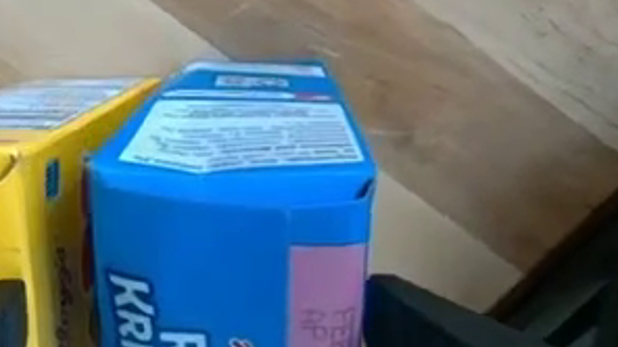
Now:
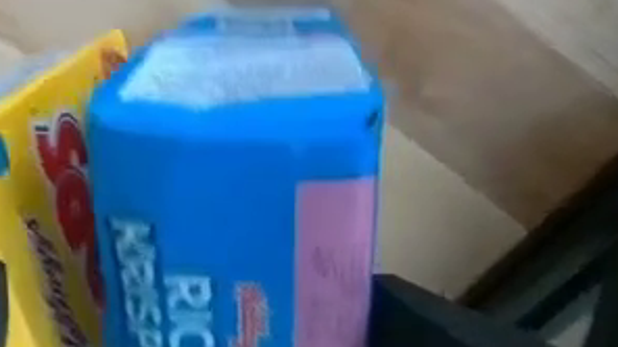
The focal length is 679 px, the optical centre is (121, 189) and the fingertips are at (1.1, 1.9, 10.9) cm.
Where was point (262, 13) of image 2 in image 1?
[256, 69]
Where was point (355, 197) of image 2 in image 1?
[347, 261]
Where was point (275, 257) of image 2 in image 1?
[267, 316]
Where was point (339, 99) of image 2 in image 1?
[333, 168]
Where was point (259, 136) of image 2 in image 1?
[255, 202]
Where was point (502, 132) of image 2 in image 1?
[493, 176]
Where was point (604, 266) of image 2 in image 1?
[598, 310]
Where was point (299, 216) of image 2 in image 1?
[292, 277]
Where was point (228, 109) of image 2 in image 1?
[226, 175]
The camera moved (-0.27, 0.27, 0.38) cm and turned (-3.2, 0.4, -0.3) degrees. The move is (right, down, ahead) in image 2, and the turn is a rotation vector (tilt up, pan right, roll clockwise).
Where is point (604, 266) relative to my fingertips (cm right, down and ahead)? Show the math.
Match in image 1: (598, 310)
Lens distortion: small
Without the rotation = (598, 310) rotated by (3.2, -0.4, 0.3) degrees = (586, 273)
Disparity in x = 586 - 604 = -18 px
Pixels from centre = 586 - 121 = 465 px
Depth = (focal length * move right - pixels from centre * move ahead) / disparity = (679 * (-0.27) - 465 * 0.38) / (-18) = (-183.33 - 176.7) / (-18) = -360.03 / (-18) = 20.0 cm
Right of the camera ~ 14.4 cm
Down from the camera ~ 2.3 cm
From the fingertips = (right, down, depth) - fingertips = (14.4, 2.3, 20.0) - (1.1, 1.9, 10.9) = (13.3, 0.4, 9.1) cm
Between the fingers? no
